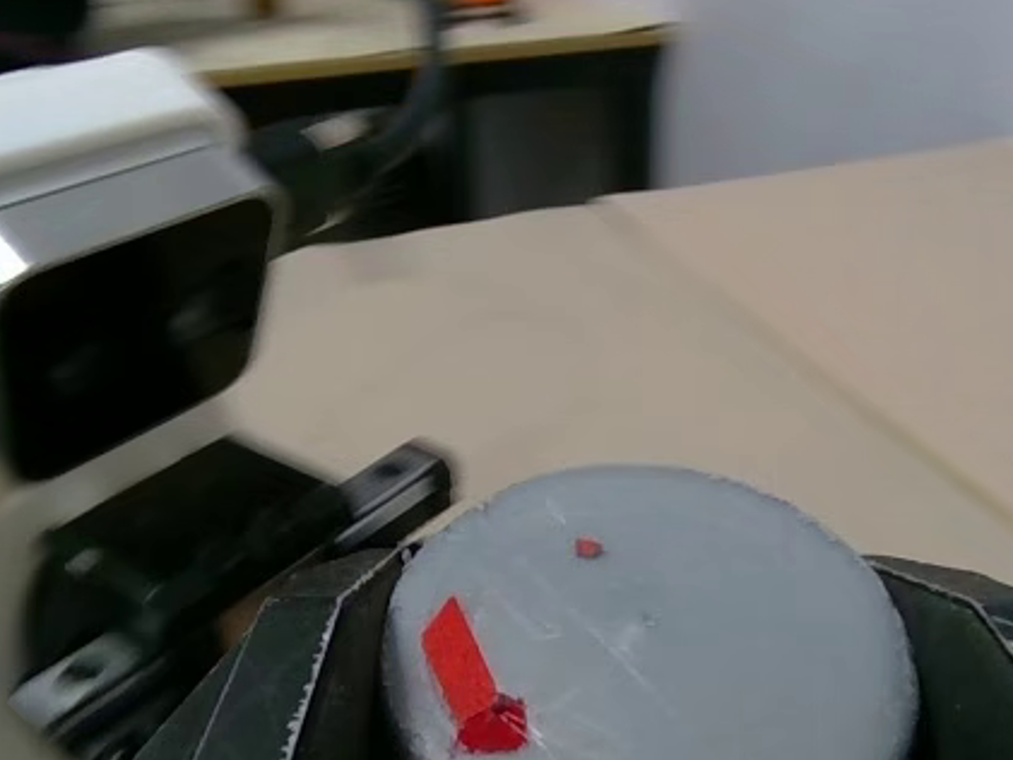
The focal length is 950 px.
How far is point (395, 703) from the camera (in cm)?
8.1
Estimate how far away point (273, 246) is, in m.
0.132
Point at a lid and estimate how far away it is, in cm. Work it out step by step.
Position in the image: (648, 674)
Edges: (388, 701), (915, 701)
Size in pixels = 915 - 388 = 527 px
Physical size ≈ 4.5 cm
Distance from the camera = focal length × physical size / size in pixels = 950 × 4.5 / 527 = 8.1 cm
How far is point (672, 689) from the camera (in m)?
0.078
